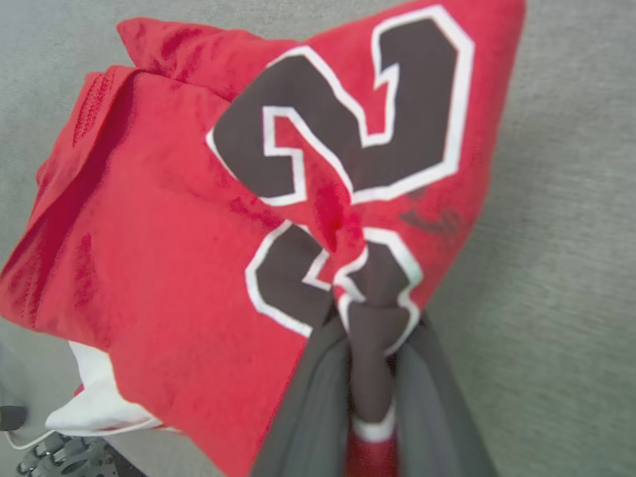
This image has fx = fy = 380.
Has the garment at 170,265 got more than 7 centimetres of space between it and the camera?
yes

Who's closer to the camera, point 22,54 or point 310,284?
point 310,284

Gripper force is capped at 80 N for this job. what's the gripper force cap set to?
80 N

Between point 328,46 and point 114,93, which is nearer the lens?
point 328,46

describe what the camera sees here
A gripper is pinching a crumpled red garment with dark, white-outlined numbers over a grey surface, with a bit of white fabric and some metal hardware at the lower left.

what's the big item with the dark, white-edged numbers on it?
It's a red fabric garment, probably a sports jersey.

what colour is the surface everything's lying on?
Grey

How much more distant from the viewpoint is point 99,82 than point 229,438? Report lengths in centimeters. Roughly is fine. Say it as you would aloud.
seven centimetres

